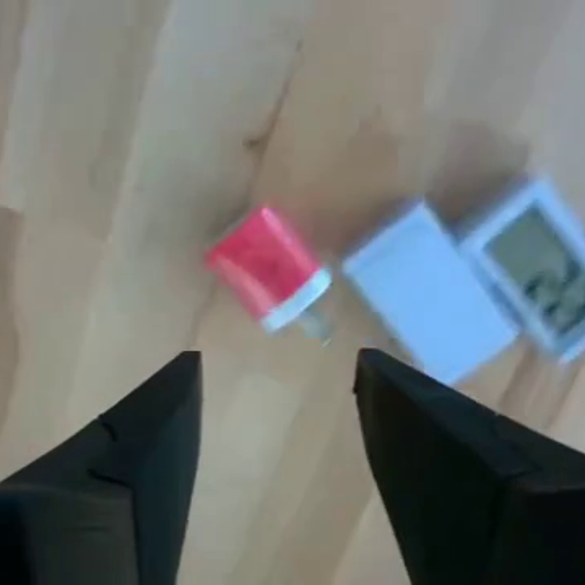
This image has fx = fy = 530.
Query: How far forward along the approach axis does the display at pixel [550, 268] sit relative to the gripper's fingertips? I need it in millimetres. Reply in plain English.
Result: The along-axis distance from the fingertips to the display at pixel [550, 268] works out to 80 millimetres.
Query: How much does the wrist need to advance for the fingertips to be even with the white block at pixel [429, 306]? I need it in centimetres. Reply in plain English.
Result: To be level with the white block at pixel [429, 306], the gripper must still advance 7.8 centimetres.
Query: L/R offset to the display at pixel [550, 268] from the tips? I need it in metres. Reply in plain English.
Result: For the fingers to line up with the display at pixel [550, 268], the hand should shift 0.098 metres to the right.
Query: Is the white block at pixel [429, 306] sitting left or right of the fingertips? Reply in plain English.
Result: In this image, the white block at pixel [429, 306] sits on the gripper's right.
